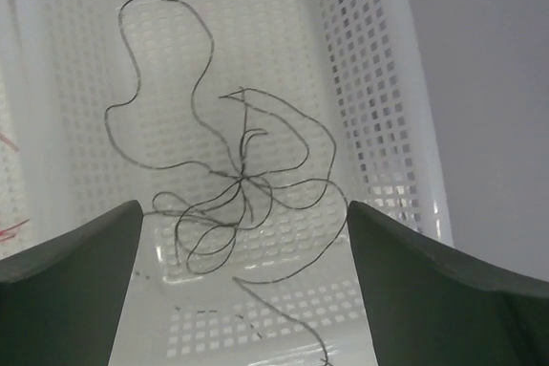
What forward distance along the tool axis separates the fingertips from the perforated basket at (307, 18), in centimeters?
The perforated basket at (307, 18): 26.8 cm.

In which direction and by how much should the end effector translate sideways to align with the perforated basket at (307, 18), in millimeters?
63 mm right, approximately.

